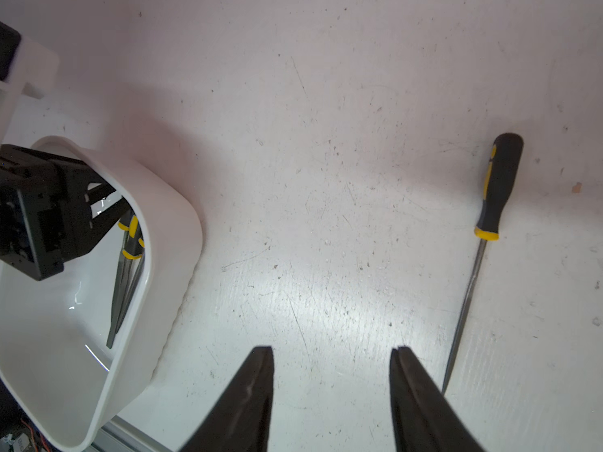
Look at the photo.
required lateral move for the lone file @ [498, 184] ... Right
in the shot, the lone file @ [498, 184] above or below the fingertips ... Above
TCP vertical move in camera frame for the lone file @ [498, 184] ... Up
